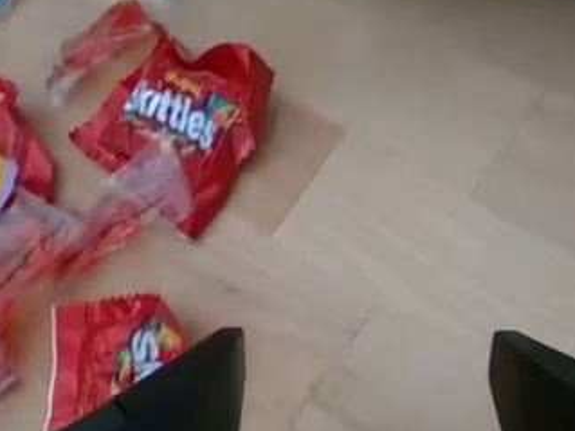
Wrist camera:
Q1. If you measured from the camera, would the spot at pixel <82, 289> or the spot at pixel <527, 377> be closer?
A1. the spot at pixel <527, 377>

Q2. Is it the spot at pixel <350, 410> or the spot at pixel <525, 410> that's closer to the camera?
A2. the spot at pixel <525, 410>

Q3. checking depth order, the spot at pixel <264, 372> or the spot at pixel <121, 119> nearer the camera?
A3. the spot at pixel <264, 372>

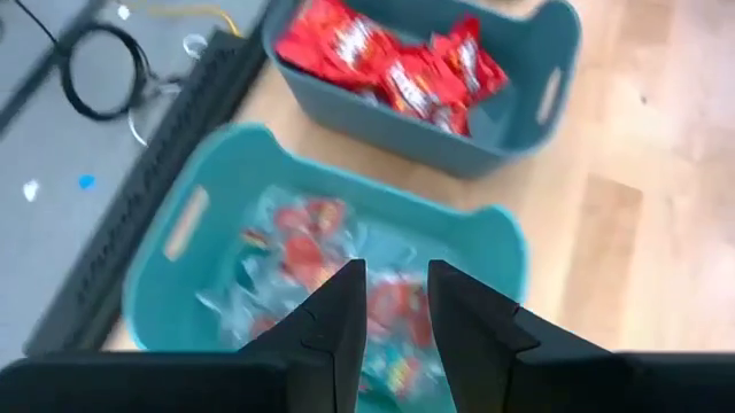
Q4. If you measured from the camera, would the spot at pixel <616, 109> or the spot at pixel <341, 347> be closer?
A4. the spot at pixel <341, 347>

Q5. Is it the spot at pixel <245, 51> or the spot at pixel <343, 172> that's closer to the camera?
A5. the spot at pixel <343, 172>

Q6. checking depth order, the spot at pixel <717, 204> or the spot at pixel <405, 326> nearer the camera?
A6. the spot at pixel <405, 326>

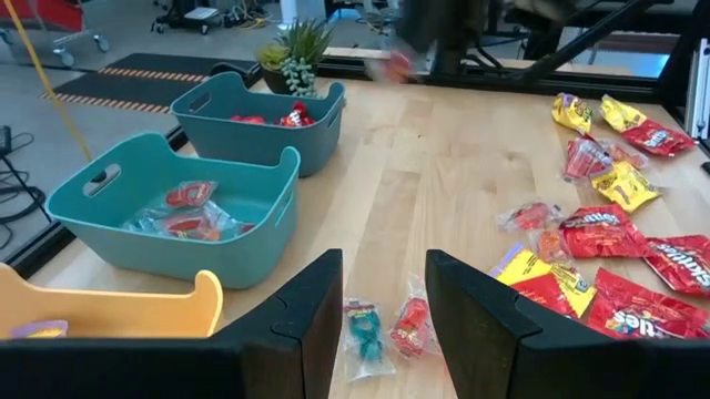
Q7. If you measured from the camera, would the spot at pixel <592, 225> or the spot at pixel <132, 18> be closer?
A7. the spot at pixel <592, 225>

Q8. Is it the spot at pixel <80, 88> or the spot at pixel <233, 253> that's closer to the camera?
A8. the spot at pixel <233, 253>

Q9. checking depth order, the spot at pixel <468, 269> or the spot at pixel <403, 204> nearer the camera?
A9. the spot at pixel <468, 269>

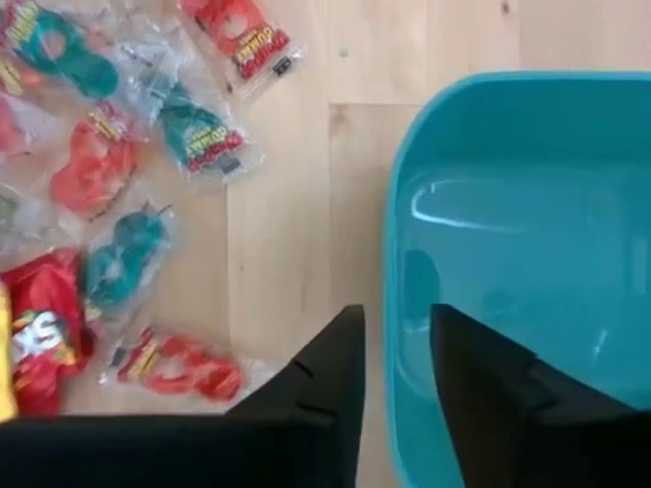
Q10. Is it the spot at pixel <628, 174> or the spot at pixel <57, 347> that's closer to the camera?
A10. the spot at pixel <57, 347>

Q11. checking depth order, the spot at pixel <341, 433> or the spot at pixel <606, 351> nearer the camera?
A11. the spot at pixel <341, 433>

